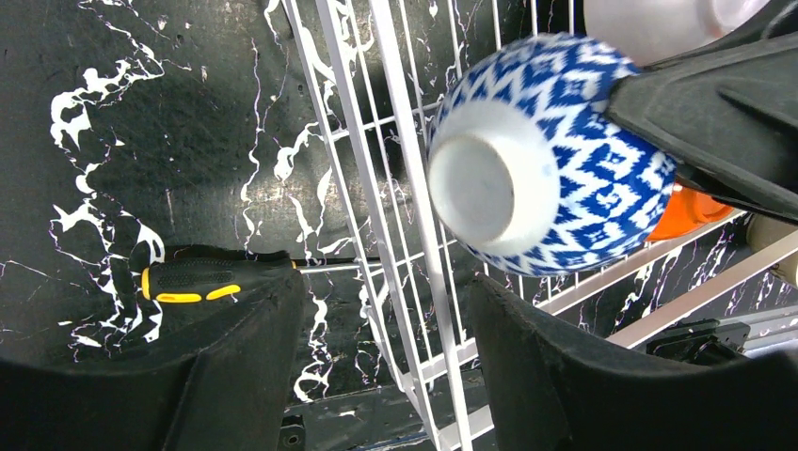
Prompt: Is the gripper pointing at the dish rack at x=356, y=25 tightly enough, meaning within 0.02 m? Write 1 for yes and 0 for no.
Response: 0

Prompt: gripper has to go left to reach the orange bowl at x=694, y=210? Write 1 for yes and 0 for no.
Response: 0

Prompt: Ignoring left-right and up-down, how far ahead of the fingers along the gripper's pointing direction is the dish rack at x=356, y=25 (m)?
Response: 0.138 m

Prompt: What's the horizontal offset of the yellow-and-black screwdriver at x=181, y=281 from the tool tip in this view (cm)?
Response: 11.3 cm left

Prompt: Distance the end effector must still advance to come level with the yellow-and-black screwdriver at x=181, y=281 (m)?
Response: 0.038 m

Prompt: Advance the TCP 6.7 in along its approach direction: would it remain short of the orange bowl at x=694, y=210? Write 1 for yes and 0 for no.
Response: 0

